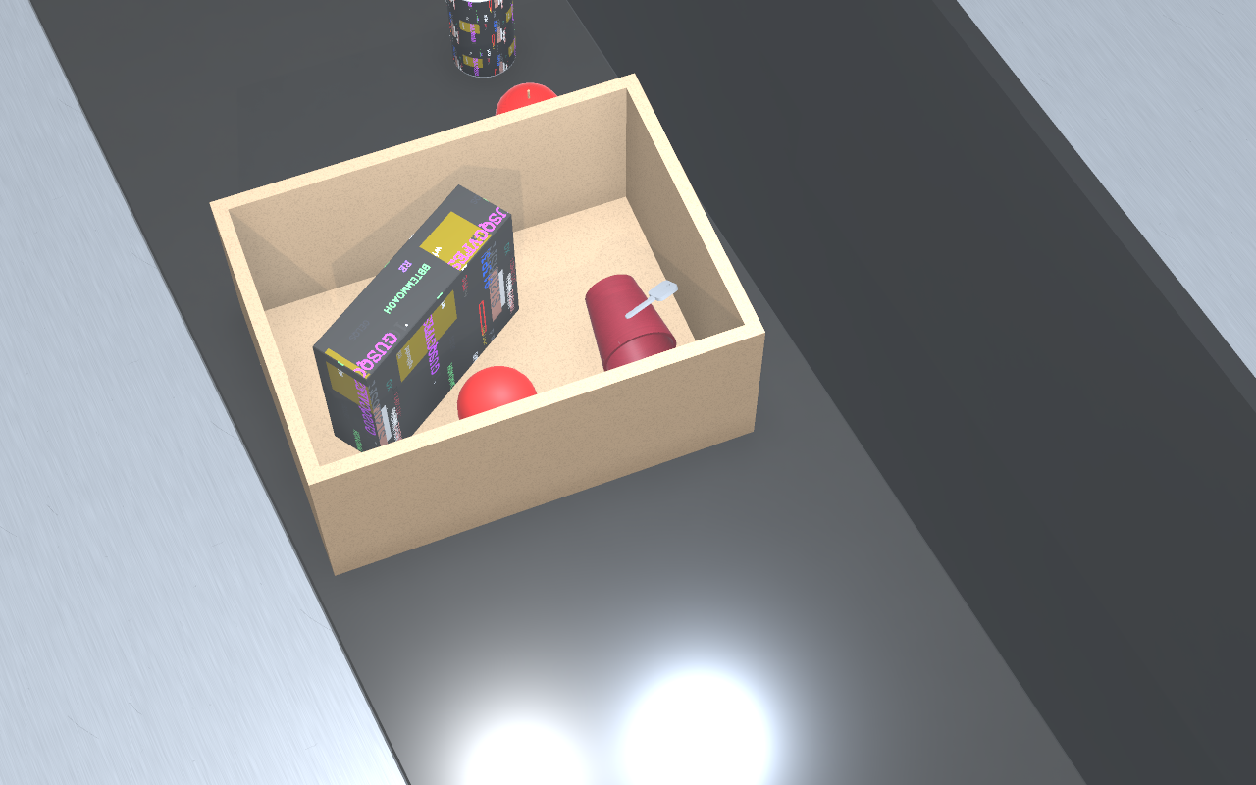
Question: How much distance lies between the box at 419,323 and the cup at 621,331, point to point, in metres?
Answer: 0.20

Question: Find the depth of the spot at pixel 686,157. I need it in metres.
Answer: 2.67

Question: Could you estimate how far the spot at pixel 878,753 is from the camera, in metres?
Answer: 1.66

